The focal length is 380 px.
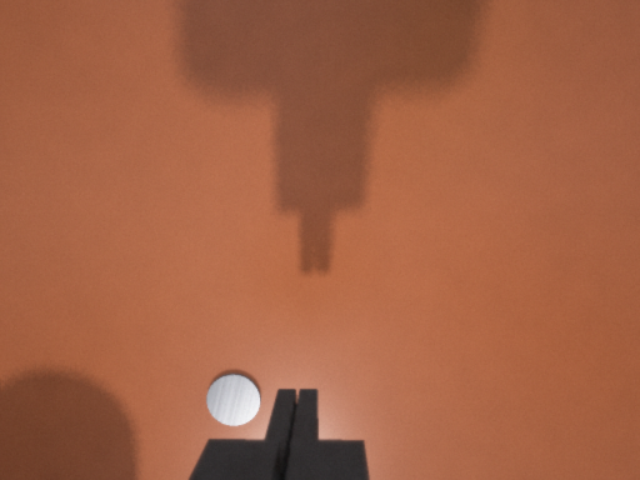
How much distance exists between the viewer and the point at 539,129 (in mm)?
156

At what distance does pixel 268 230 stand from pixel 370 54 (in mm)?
82

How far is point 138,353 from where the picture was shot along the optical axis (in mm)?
165

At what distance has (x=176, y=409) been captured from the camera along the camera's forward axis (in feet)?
0.55

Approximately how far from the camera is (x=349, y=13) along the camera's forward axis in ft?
0.49

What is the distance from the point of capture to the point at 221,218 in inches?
6.25

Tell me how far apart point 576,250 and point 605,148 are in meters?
0.04

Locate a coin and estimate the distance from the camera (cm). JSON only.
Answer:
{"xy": [234, 399], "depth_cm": 16.5}

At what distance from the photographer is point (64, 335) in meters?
0.16

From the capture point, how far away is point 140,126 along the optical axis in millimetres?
155

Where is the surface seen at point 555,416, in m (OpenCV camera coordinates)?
(0.104, 0.078, 0.170)

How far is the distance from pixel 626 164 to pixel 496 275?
69 millimetres

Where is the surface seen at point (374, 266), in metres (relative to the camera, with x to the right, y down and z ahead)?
(0.023, 0.011, 0.162)

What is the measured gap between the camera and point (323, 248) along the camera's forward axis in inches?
6.32

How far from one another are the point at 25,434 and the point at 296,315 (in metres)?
0.13
